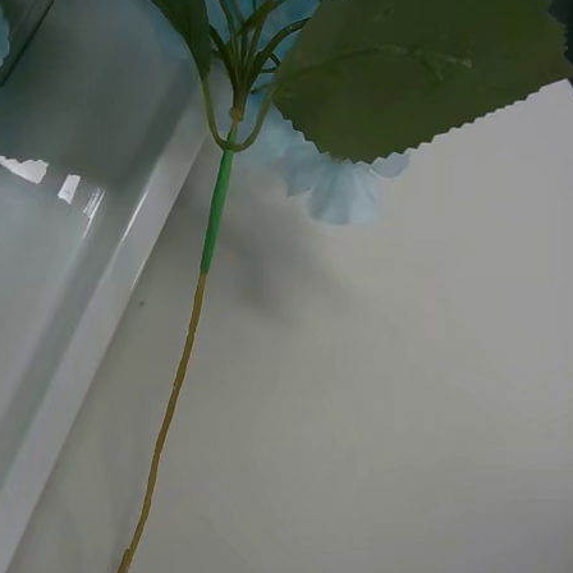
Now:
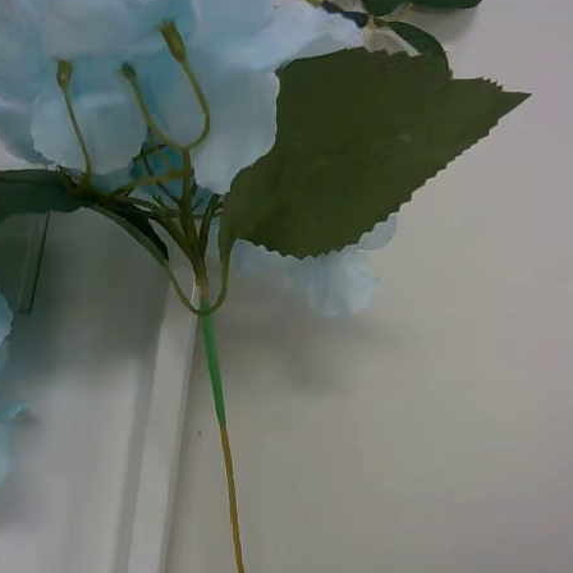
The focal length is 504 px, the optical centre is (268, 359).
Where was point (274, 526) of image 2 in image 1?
[188, 430]
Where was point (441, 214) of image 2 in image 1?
[413, 202]
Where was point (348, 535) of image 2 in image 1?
[255, 464]
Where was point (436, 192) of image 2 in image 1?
[414, 181]
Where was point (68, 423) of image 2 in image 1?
[7, 228]
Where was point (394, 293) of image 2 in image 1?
[358, 252]
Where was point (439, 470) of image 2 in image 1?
[349, 430]
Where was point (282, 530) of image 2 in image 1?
[195, 436]
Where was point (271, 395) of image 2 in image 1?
[225, 297]
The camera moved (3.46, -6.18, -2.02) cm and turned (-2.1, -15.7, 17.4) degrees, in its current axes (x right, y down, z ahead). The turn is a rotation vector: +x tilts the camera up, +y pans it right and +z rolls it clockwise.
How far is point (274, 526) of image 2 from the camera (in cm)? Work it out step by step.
Same point in image 1: (188, 430)
Lens distortion: small
With the camera's turn undone = (188, 430) rotated by (2.1, 15.7, -17.4) degrees = (347, 411)
Parallax in y = 411 - 526 = -115 px
Pixels from centre = 411 - 359 = 52 px
Depth = (focal length * move down - pixels from centre * move ahead) / parallax = (504 * (-6.18) - 52 * (-2.02)) / (-115) = (-3114.72 - (-105.04)) / (-115) = -3009.68 / (-115) = 26.2 cm
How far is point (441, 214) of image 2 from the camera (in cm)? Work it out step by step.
Same point in image 1: (413, 202)
Lens distortion: small
With the camera's turn undone = (413, 202) rotated by (2.1, 15.7, -17.4) degrees = (513, 99)
Parallax in y = 99 - 214 = -115 px
Pixels from centre = 99 - 359 = -260 px
Depth = (focal length * move down - pixels from centre * move ahead) / parallax = (504 * (-6.18) - (-260) * (-2.02)) / (-115) = (-3114.72 - 525.2) / (-115) = -3639.92 / (-115) = 31.7 cm
